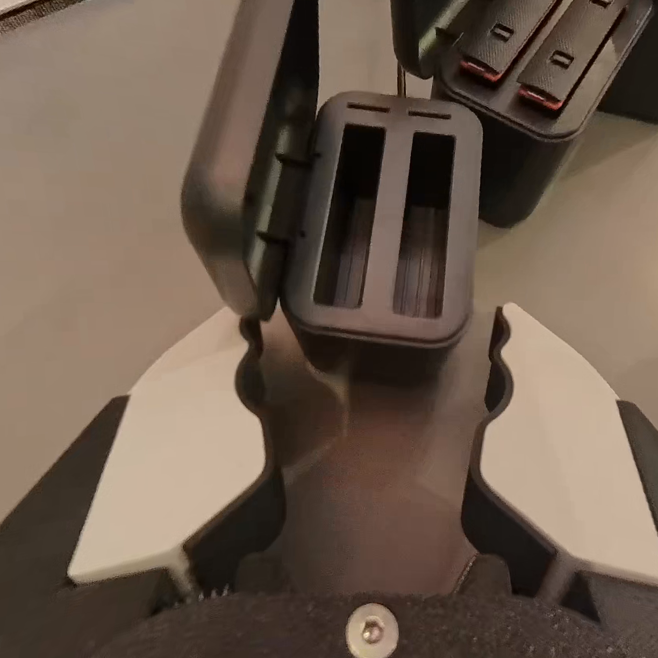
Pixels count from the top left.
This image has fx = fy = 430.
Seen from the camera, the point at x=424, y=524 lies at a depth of 132 mm.
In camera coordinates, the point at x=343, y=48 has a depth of 200 mm.
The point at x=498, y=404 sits 95 mm from the camera.
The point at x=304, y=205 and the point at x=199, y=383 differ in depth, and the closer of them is the point at x=199, y=383.
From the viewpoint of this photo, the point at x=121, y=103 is 198 mm away.
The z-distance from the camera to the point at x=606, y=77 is 121 mm.
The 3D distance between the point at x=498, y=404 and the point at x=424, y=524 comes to 58 mm.
